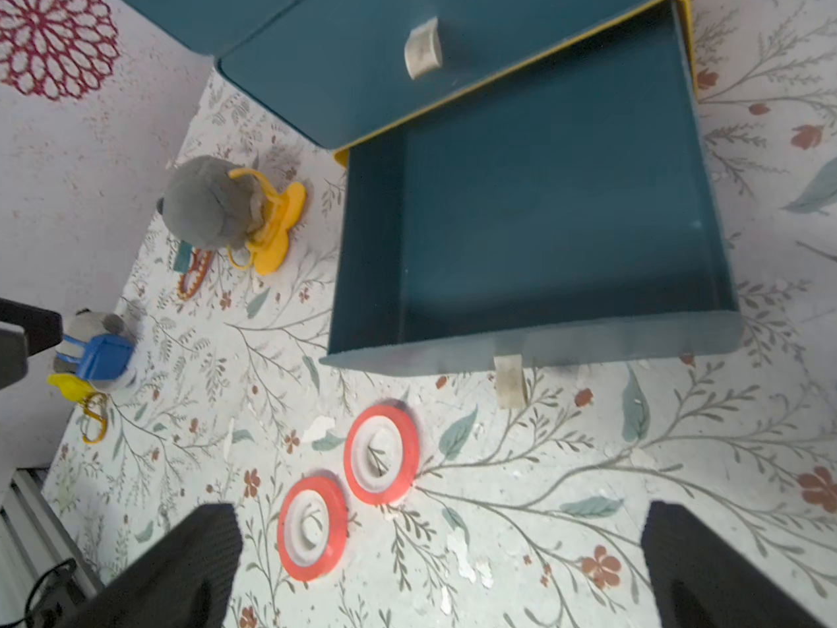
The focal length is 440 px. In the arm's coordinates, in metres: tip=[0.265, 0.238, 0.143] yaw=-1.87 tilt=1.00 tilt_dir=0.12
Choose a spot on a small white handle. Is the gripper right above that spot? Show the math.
Small white handle: at (425, 38)
Going straight down, the gripper lands at: (604, 511)
Offset right in the image ≈ -0.016 m
Offset up in the image ≈ 0.161 m
Image right, in the arm's axes = (cos(yaw), sin(yaw)) = (cos(-1.87), sin(-1.87)) = (-0.295, -0.956)
Image up, in the arm's axes = (-sin(yaw), cos(yaw)) = (0.956, -0.295)
Move = offset right × image right + offset up × image up = -0.016 × (-0.295, -0.956) + 0.161 × (0.956, -0.295) = (0.159, -0.032) m
Target = tip + move = (0.265, 0.238) + (0.159, -0.032) = (0.424, 0.206) m
Distance to move = √(0.159² + (-0.032)²) = 0.162 m
Lined up (within 0.02 m)? 0.162 ≥ 0.02, so no
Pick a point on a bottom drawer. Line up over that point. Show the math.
Bottom drawer: at (535, 231)
Going straight down, the gripper lands at: (604, 511)
Offset right in the image ≈ -0.018 m
Offset up in the image ≈ 0.138 m
Image right, in the arm's axes = (cos(yaw), sin(yaw)) = (cos(-1.87), sin(-1.87)) = (-0.295, -0.956)
Image up, in the arm's axes = (-sin(yaw), cos(yaw)) = (0.956, -0.295)
Move = offset right × image right + offset up × image up = -0.018 × (-0.295, -0.956) + 0.138 × (0.956, -0.295) = (0.137, -0.024) m
Target = tip + move = (0.265, 0.238) + (0.137, -0.024) = (0.402, 0.214) m
Distance to move = √(0.137² + (-0.024)²) = 0.139 m
Lined up before moving (within 0.02 m)? 0.139 ≥ 0.02, so no
